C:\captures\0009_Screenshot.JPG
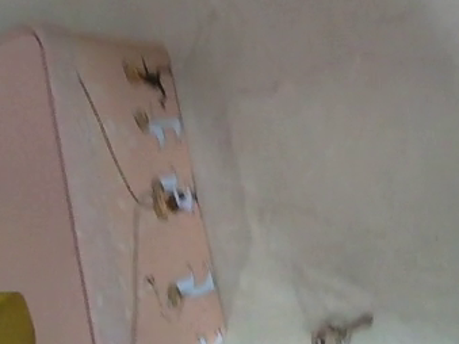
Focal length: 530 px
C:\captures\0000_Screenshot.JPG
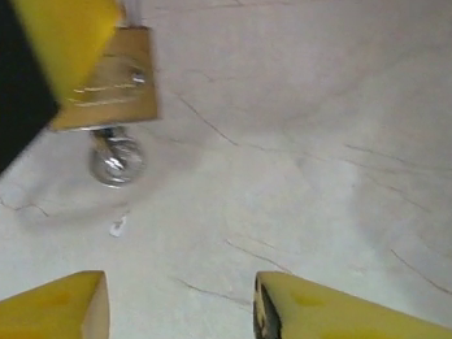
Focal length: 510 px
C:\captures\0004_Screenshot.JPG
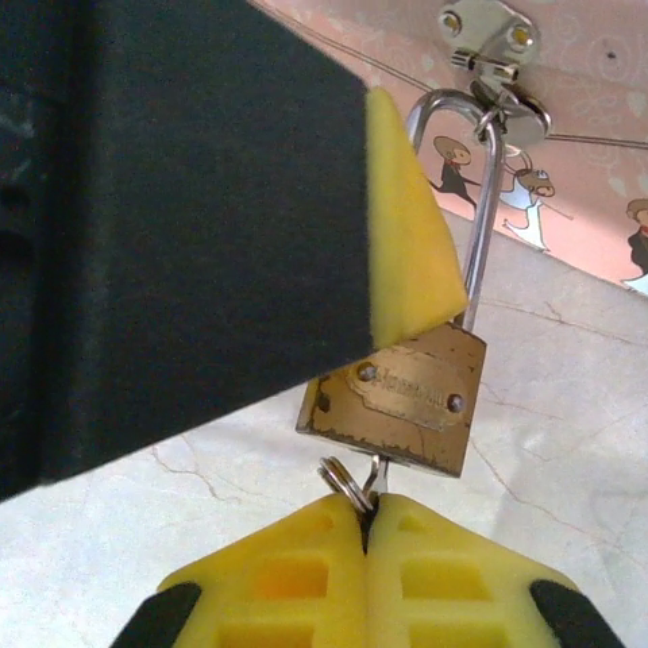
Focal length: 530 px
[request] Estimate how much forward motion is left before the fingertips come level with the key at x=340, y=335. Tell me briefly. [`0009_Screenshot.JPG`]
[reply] I'd say 11.5cm.
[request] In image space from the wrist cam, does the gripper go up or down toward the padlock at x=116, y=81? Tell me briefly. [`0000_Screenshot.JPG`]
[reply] Needs to go up.
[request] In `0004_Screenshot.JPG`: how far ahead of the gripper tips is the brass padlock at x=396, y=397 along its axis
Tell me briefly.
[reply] 0.5cm from the fingertips.
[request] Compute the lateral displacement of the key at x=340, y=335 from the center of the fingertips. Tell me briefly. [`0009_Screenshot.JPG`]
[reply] I'd say 3.1cm right.
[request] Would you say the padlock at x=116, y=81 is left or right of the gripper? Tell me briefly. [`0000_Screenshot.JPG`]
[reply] It's left for the padlock at x=116, y=81.
